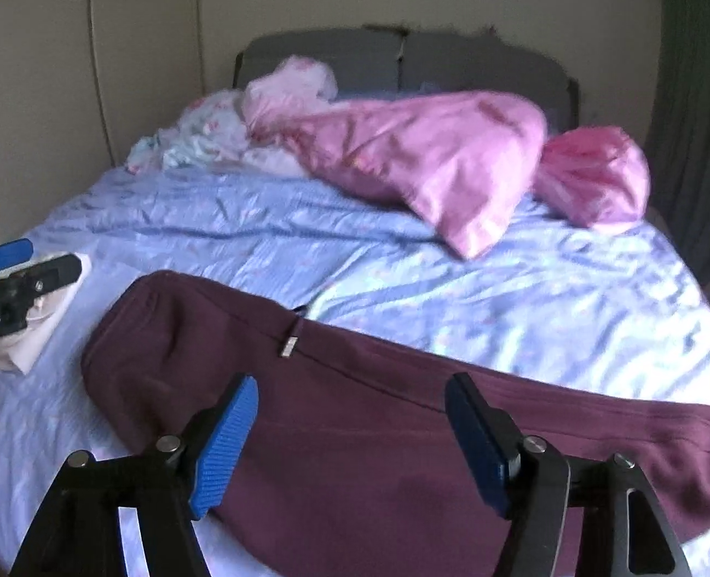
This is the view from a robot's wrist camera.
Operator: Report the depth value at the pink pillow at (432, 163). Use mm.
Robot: 499 mm
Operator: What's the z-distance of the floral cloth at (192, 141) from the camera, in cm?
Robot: 80.7 cm
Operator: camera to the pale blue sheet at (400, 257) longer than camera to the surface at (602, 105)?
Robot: No
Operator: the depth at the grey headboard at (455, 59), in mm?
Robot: 1338 mm
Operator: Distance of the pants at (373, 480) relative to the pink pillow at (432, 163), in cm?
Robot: 45.0 cm
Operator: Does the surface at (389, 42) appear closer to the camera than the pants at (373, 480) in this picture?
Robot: No
